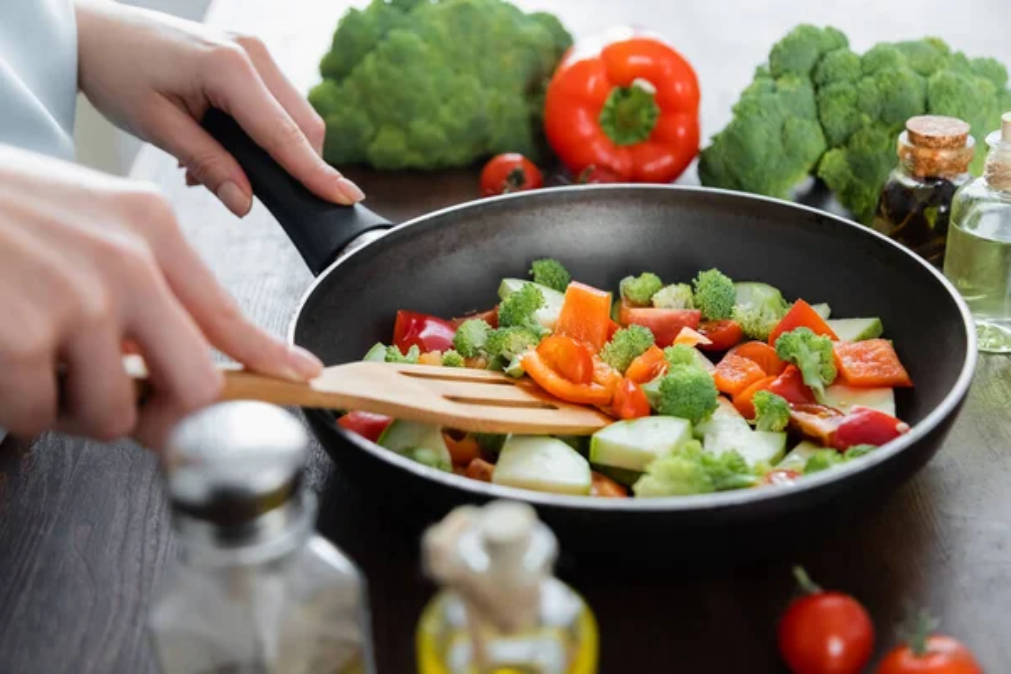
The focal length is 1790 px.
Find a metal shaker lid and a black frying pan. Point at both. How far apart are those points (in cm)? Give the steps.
Metal shaker lid: at (235, 462), depth ≈ 48.4 cm
Black frying pan: at (609, 253), depth ≈ 84.5 cm
Offset in the image plane ≈ 14.2 cm
Depth offset = 84.5 − 48.4 = 36.1 cm
Total distance = √(offset in the image plane² + depth offset²) = √(14.2² + 36.1²) = 38.8 cm
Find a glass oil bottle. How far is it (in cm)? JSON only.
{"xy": [925, 184], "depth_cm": 84.2}
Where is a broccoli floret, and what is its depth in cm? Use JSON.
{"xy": [695, 472], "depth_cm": 64.1}
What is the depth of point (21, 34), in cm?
80.7
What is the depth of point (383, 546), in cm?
66.4
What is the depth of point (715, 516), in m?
0.586
